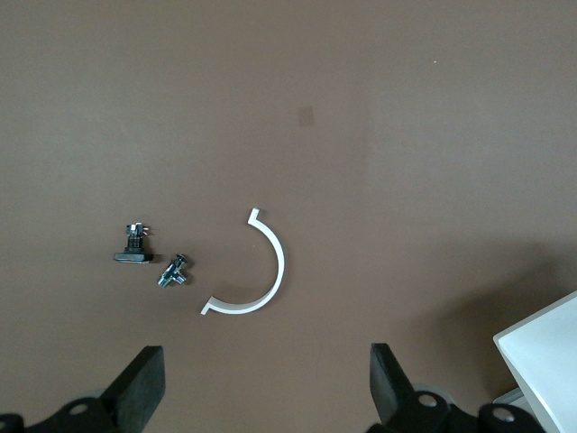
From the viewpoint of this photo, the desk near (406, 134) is 54.5cm away.
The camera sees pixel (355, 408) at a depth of 59.2cm.
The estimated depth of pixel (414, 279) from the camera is 56.7cm.
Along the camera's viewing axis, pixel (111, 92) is 55.6cm out.
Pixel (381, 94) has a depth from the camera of 54.0cm.
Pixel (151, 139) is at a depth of 56.1cm.
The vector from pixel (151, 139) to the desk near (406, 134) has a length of 40.5cm.
